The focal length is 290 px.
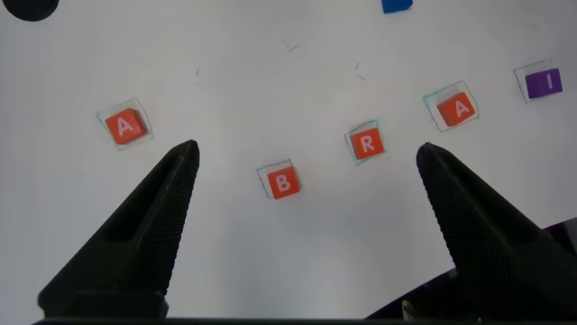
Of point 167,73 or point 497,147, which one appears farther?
point 497,147

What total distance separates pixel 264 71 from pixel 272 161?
10.2 cm

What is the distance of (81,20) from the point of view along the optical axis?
31.8 centimetres

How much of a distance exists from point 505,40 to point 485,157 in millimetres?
146

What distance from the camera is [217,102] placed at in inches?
12.97

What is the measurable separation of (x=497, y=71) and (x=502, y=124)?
0.211 ft

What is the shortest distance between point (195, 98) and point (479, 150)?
0.34 meters

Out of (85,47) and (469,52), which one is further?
(469,52)

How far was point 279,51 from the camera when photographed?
1.092 ft

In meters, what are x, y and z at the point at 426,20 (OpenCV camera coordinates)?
(0.172, -0.168, 0.345)

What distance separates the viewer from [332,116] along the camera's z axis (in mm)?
338

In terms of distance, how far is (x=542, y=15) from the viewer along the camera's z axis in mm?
357

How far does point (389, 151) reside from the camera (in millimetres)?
344

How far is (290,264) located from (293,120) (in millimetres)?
167

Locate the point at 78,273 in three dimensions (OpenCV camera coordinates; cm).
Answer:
(-4.8, 2.6, 6.8)

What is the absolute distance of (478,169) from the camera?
353mm

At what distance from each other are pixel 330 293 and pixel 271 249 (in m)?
0.09

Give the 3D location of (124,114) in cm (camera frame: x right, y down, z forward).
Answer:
(-16.8, -5.0, 30.8)

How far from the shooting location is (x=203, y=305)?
0.33m

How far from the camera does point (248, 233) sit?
334 millimetres

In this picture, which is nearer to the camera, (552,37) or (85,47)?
(85,47)
